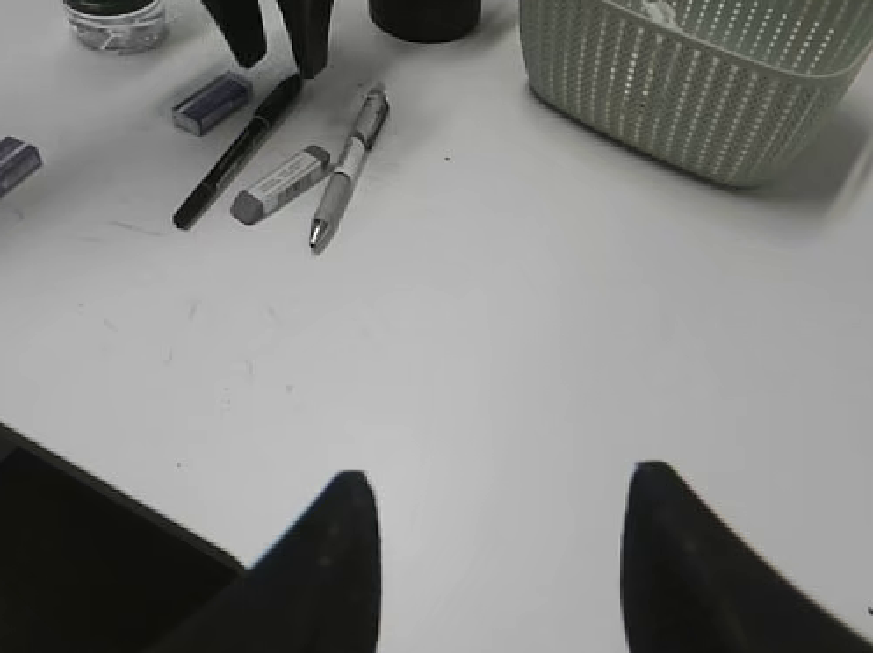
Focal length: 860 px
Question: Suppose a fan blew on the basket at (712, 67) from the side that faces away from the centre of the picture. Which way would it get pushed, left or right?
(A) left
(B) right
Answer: (A)

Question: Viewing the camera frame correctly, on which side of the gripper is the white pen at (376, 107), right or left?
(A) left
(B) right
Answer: (A)

